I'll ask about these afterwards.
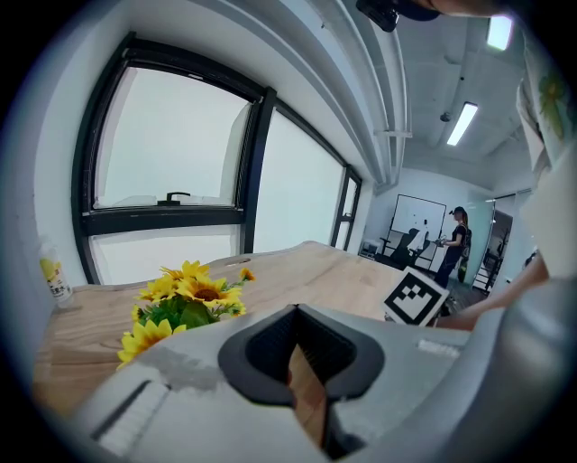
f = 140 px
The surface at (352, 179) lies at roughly 2.21 m from the camera.
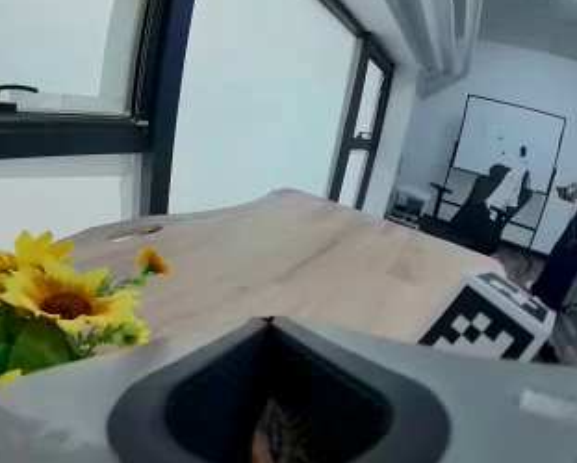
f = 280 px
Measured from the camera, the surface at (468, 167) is 2.82 m away.
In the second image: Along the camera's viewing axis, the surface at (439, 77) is 2.86 m out.
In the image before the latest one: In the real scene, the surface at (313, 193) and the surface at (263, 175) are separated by 0.70 m, point to point.
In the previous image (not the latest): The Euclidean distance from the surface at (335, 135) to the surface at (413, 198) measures 2.58 m.
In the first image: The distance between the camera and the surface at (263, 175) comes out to 0.93 m.
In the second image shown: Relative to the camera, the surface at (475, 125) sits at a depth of 2.68 m.
